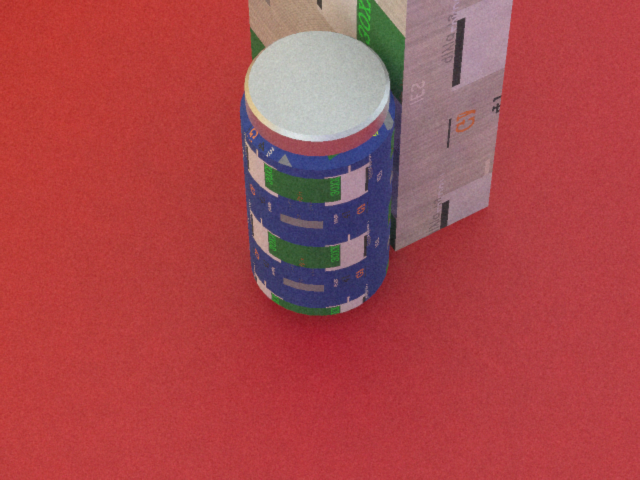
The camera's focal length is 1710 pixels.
How far does the surface at <250, 67> sit from the jar at <318, 171> in inches? Format: JSON
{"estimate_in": 2.4}
Work out how far the jar at <318, 171> is from the camera's viewpoint. I need it in inches. Format: JSON
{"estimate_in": 31.8}
Distance of the surface at <278, 35> from the lens in inches? Format: JSON
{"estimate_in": 37.8}
What's the z-distance of the surface at <250, 67> from the camera in inches? Format: JSON
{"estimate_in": 32.3}
What is the Euclidean distance between the surface at <226, 158> and the surface at <353, 118> in inches? Format: JSON
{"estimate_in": 7.6}
